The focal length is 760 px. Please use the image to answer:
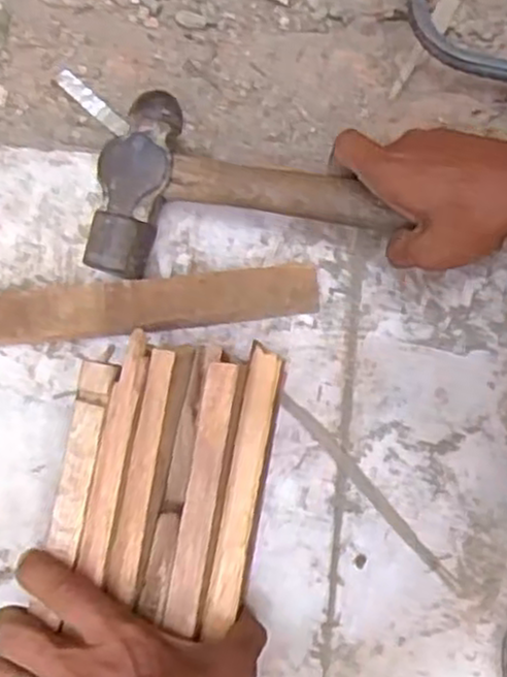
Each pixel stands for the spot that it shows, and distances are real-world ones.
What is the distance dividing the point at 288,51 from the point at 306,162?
0.097 m

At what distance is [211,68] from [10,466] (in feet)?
1.000

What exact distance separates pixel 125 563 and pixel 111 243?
186 mm

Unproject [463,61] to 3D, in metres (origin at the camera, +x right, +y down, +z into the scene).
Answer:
(0.140, -0.185, 0.485)

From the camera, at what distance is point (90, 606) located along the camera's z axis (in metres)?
0.405

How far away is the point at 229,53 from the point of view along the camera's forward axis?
558 millimetres

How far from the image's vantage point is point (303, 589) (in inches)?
19.29

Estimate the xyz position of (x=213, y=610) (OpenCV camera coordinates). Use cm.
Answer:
(-2.0, 15.4, 45.5)

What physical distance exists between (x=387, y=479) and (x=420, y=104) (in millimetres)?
258

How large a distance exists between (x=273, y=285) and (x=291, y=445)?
10.3 cm

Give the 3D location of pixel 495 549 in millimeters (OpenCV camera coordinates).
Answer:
(154, 133, 477)

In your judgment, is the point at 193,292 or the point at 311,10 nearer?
the point at 193,292

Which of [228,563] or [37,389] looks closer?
[228,563]

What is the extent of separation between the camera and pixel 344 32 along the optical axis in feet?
1.833

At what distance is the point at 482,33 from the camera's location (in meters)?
0.542

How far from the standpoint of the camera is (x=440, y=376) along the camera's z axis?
48.8cm

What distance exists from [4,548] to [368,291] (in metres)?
0.279

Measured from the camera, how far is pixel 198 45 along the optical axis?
0.560m

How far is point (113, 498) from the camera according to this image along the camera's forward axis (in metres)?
0.427

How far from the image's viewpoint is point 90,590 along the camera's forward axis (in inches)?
16.17
